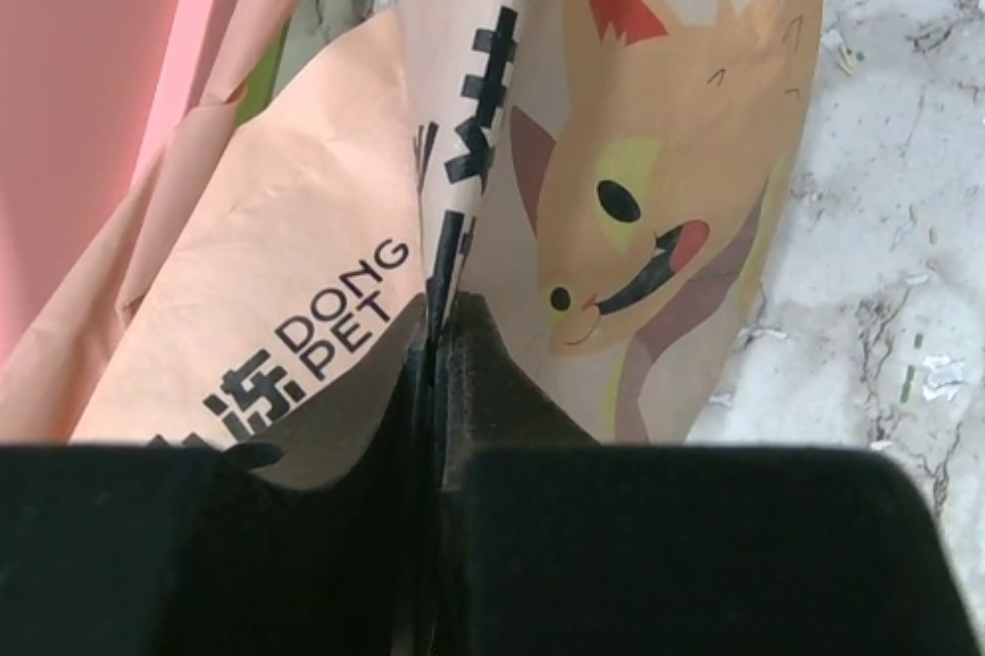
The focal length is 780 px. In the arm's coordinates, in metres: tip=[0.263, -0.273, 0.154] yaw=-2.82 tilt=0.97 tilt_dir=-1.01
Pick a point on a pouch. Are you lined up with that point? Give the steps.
Pouch: pixel (633, 125)
Where the gripper would land if it went straight down: (582, 285)
Gap right in the image ≈ 0.033 m
Gap up in the image ≈ 0.039 m
Image right, in the arm's axes = (cos(yaw), sin(yaw)) = (cos(-2.82), sin(-2.82)) = (-0.949, -0.316)
Image up, in the arm's axes = (-sin(yaw), cos(yaw)) = (0.316, -0.949)
Move = gap right × image right + gap up × image up = 0.033 × (-0.949, -0.316) + 0.039 × (0.316, -0.949) = (-0.019, -0.047) m
Target = tip + move = (0.263, -0.273) + (-0.019, -0.047) = (0.244, -0.320) m
Length of the move = √((-0.019)² + (-0.047)²) = 0.051 m
Lined up (within 0.02 m)? 0.051 ≥ 0.02, so no
